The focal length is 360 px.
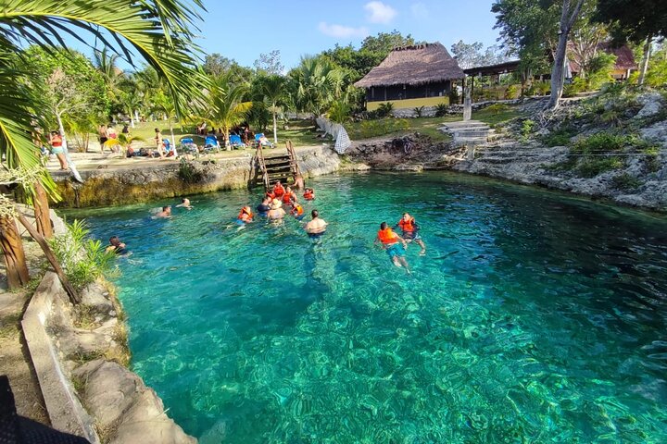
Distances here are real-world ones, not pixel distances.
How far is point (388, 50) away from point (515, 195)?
143 ft

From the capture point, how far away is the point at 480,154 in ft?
66.9

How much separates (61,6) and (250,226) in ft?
31.5

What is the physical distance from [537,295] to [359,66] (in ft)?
137

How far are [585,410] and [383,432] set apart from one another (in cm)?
271

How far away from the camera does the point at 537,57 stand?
29125 millimetres

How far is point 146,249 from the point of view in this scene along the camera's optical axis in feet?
35.5

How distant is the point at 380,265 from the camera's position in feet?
29.8

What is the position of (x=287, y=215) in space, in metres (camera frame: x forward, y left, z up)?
(13.63, 1.75, 0.27)

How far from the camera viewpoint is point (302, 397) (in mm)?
5078

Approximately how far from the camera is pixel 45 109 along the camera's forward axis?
480 centimetres

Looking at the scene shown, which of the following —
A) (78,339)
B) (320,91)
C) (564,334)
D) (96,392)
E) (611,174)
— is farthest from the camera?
(320,91)

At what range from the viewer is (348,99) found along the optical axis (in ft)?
109

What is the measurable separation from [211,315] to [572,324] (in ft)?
22.3

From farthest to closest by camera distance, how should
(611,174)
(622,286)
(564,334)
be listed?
(611,174)
(622,286)
(564,334)

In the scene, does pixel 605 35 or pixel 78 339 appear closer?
pixel 78 339

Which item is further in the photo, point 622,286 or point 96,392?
point 622,286

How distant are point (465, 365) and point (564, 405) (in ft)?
4.33

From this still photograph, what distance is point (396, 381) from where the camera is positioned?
5305 mm

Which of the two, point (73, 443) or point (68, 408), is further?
point (68, 408)

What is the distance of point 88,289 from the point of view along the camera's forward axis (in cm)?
636

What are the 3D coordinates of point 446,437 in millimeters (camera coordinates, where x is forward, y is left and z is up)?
(4406, -1392, -2675)

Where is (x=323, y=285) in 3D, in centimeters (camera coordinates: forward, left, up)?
(829, 23, -148)
